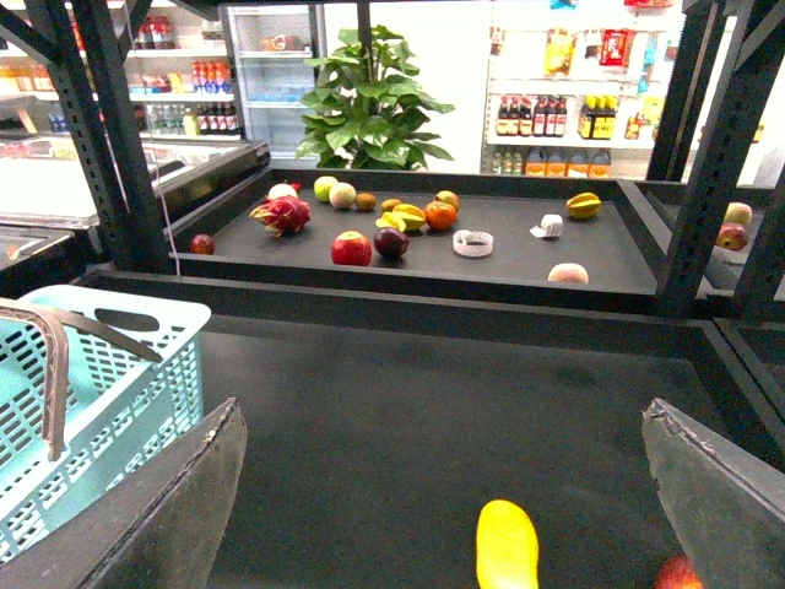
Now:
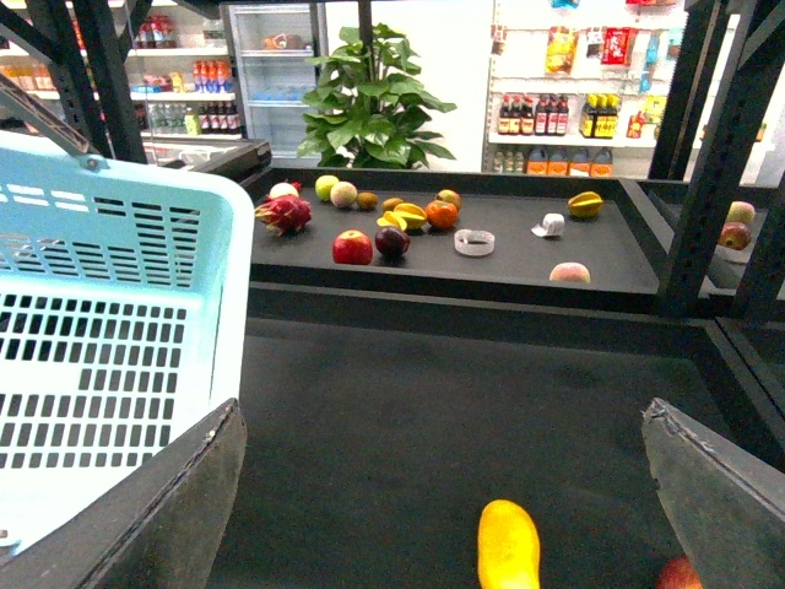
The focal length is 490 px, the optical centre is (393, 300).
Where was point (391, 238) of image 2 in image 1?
[390, 239]
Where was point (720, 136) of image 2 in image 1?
[717, 138]
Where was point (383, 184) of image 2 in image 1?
[381, 185]
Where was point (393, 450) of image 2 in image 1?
[391, 451]
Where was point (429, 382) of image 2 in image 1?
[428, 382]
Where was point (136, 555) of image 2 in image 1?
on the gripper
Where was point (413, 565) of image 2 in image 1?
[412, 565]
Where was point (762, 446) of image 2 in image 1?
[759, 446]
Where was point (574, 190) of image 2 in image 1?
[573, 191]
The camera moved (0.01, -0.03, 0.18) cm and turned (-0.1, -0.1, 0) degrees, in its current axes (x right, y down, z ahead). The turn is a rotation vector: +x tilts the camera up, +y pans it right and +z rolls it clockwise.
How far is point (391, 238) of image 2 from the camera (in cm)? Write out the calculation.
In image 1: (390, 239)
Lens distortion: small
Without the rotation = (390, 239) rotated by (0.1, 0.1, 0) degrees = (391, 238)
Parallax in x = 391 - 391 = 0 px, too small to triangulate
Depth ≈ 112.4 cm
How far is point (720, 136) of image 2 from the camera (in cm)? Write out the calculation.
In image 1: (717, 138)
Lens distortion: small
Without the rotation = (717, 138) rotated by (0.1, 0.1, 0) degrees = (718, 137)
Parallax in x = 718 - 720 = -2 px, too small to triangulate
Depth ≈ 67.7 cm
